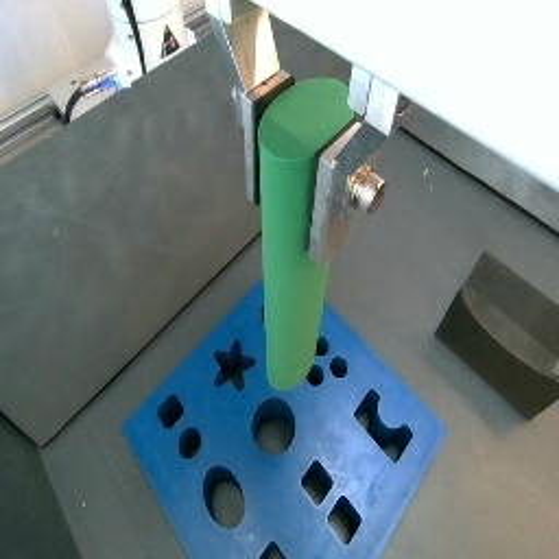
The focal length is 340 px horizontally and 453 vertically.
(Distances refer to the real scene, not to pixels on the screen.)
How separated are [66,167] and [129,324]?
0.148 metres

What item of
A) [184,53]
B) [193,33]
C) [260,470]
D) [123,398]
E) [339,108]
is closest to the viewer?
[339,108]

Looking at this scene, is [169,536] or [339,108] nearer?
[339,108]

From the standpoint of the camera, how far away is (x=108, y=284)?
397 mm

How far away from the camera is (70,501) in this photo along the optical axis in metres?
0.354

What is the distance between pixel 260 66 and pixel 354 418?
10.81 inches

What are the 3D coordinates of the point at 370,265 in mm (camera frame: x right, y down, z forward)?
(135, -18, 477)

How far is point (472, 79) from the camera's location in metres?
0.066

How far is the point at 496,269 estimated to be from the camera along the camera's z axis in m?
0.428

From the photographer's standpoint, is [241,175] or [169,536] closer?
[169,536]

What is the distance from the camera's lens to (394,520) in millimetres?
293

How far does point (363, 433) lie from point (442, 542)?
111 millimetres

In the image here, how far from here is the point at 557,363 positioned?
1.254 ft

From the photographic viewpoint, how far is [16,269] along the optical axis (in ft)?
1.142

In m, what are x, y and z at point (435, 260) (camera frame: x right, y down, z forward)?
(0.228, -0.022, 0.477)

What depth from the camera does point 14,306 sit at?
35.0cm

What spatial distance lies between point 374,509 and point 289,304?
0.674 feet

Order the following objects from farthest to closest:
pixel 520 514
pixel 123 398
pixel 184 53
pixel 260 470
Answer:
pixel 184 53
pixel 123 398
pixel 520 514
pixel 260 470

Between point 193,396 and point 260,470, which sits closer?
point 260,470

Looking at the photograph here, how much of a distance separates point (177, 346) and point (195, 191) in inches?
5.95

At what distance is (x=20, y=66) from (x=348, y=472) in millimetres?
673

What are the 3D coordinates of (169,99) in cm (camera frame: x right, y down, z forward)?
(-12.8, -16.9, 42.0)

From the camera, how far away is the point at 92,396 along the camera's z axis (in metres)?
0.397
